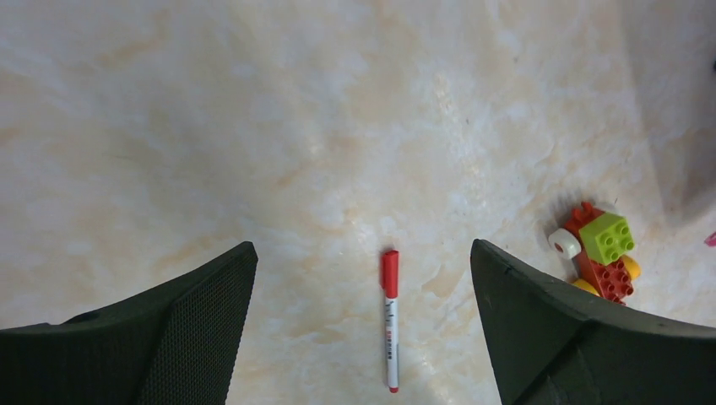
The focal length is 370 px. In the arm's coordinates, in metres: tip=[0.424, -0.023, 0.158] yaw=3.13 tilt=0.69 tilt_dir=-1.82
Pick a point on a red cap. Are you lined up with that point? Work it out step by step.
Red cap: at (388, 259)
Spot straight below the gripper: (328, 189)
Error right in the picture ≈ 0.049 m
Error up in the picture ≈ -0.060 m
Picture right, in the arm's axes = (cos(yaw), sin(yaw)) = (cos(3.13), sin(3.13)) = (-1.000, 0.012)
Picture up, in the arm's axes = (-sin(yaw), cos(yaw)) = (-0.012, -1.000)
Move = error right × picture right + error up × picture up = 0.049 × (-1.000, 0.012) + (-0.060) × (-0.012, -1.000) = (-0.048, 0.061) m
Target = tip + move = (0.424, -0.023) + (-0.048, 0.061) = (0.376, 0.038) m
Distance to move = √((-0.048)² + 0.061²) = 0.078 m
Lined up (within 0.02 m)? 0.078 ≥ 0.02, so no
